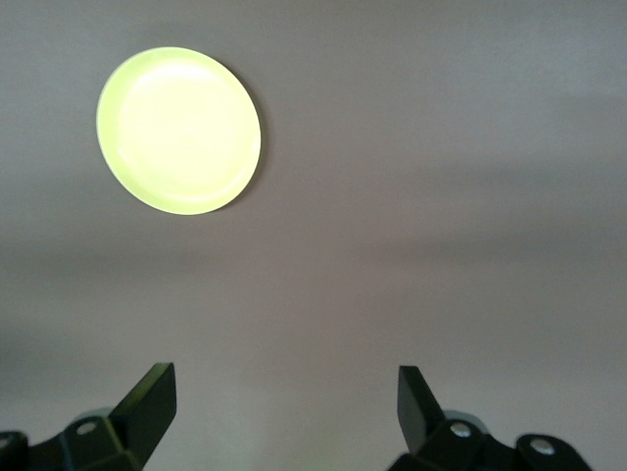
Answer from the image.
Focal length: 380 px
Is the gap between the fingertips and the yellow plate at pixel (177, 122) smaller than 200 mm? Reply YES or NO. NO
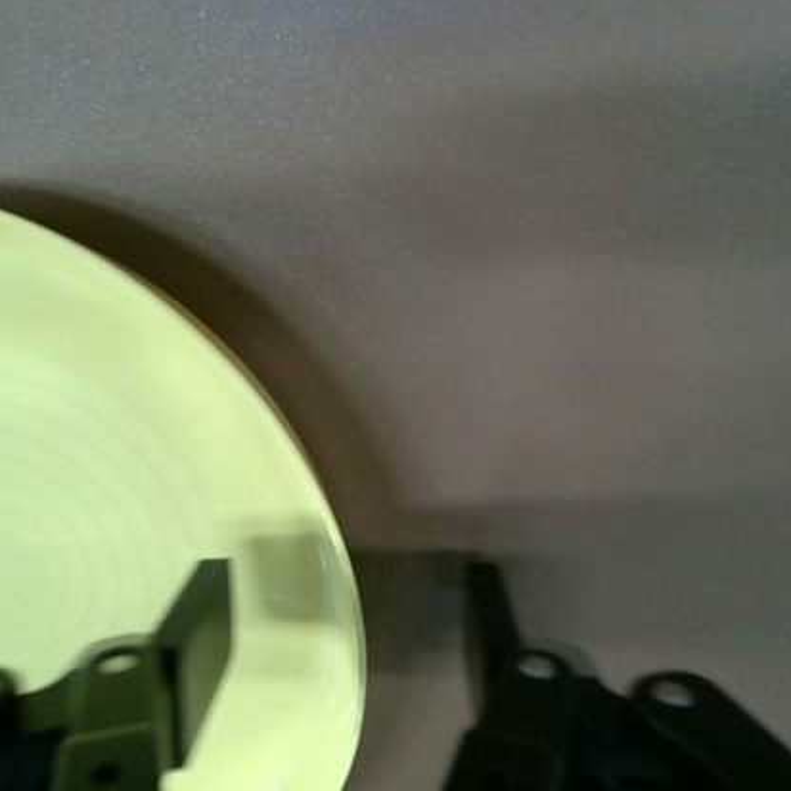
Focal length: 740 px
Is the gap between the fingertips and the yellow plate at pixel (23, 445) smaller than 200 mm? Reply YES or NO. YES
